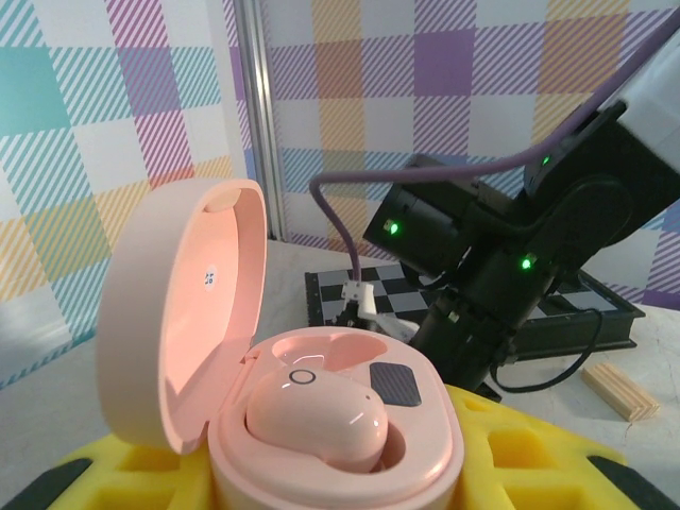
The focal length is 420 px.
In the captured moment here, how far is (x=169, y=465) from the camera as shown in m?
0.07

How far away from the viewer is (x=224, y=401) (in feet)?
0.26

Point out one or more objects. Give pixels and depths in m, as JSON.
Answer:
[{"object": "open pale pink charging case", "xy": [340, 425], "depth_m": 0.063}]

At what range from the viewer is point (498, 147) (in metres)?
0.61

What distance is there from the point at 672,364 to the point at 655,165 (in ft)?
1.07

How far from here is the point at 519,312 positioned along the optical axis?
260 mm

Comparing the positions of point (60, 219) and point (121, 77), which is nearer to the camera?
point (60, 219)

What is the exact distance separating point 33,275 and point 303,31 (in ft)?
1.79

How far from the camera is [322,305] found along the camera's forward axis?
496mm

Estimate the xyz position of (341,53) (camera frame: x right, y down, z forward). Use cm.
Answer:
(1.3, -33.1, 67.8)

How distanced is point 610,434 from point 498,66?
0.47 m

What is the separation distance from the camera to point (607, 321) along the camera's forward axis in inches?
17.31

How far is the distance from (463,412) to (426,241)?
7.59 inches

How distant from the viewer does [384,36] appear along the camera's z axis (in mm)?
635

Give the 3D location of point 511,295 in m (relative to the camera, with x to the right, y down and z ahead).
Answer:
(0.110, 0.024, 0.257)

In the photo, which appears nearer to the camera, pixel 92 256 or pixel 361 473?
pixel 361 473

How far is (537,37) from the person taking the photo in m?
0.54

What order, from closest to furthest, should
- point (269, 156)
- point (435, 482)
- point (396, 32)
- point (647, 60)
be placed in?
point (435, 482)
point (647, 60)
point (396, 32)
point (269, 156)
